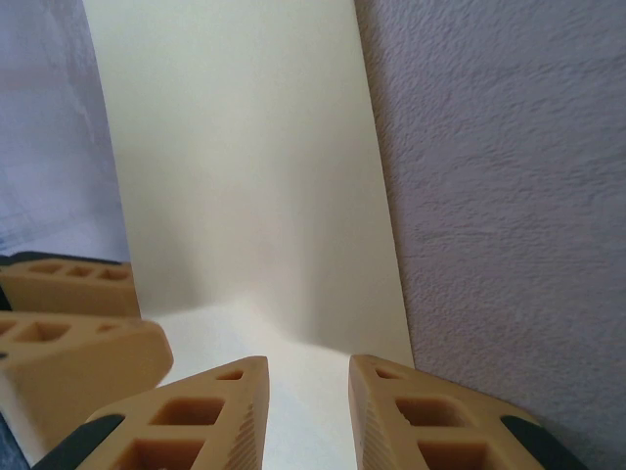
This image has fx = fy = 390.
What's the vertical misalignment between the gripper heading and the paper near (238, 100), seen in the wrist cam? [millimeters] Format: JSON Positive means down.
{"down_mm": -60}
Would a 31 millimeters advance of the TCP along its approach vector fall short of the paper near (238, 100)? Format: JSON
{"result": false}
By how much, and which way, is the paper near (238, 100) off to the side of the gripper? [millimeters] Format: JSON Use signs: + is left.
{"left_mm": 17}
